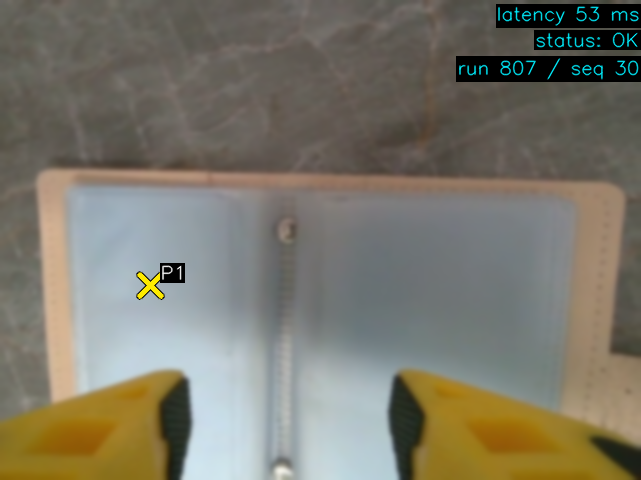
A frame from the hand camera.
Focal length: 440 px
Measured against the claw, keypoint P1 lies left.
